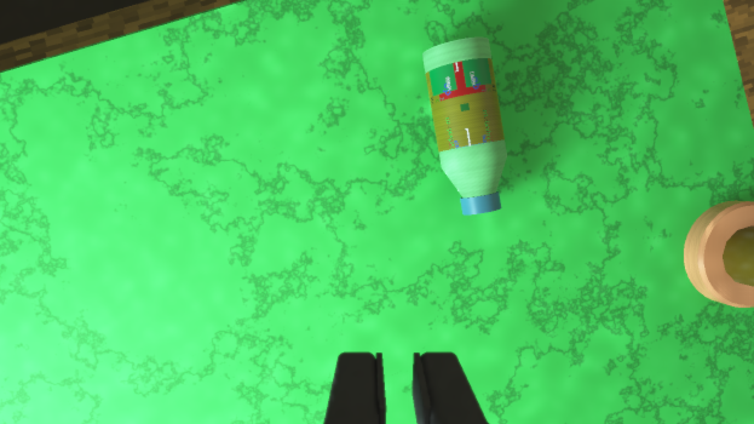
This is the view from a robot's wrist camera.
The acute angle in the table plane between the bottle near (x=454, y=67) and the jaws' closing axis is 79 deg.
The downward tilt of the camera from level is 83 deg.
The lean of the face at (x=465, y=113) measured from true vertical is 73 deg.
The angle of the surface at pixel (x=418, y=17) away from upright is 90 deg.
